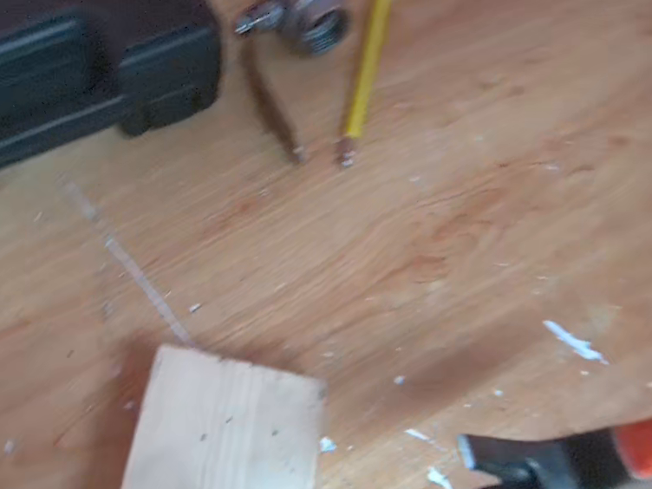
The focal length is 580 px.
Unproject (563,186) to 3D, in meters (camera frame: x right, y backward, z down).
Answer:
(0.128, -0.400, -0.029)

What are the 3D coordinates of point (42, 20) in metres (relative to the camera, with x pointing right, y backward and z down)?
(-0.160, -0.311, -0.121)

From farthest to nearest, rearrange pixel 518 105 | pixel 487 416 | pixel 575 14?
pixel 575 14
pixel 518 105
pixel 487 416

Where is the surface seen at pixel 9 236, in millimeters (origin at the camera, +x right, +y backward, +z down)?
(-187, -315, -6)

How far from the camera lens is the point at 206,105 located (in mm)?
377

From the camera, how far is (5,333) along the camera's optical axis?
0.937 feet

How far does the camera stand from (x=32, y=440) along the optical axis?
0.860ft

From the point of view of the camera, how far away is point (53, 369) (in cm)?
28.2

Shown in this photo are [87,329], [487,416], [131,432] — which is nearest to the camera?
[131,432]

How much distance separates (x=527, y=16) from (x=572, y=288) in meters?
0.197

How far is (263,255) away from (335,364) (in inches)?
2.79

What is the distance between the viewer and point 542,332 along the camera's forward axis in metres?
0.348

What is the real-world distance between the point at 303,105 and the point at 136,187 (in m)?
0.122

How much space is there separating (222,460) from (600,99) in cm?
32.8

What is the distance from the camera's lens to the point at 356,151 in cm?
38.9

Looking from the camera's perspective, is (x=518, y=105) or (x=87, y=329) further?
(x=518, y=105)

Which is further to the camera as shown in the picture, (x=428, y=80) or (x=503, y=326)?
(x=428, y=80)

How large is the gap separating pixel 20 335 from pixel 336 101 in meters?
0.243

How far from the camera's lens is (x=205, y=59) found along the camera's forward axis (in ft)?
1.127

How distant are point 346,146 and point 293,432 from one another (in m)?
0.185

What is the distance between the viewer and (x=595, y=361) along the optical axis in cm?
34.5

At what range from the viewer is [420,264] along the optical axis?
356 millimetres

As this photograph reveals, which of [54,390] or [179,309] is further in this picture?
[179,309]
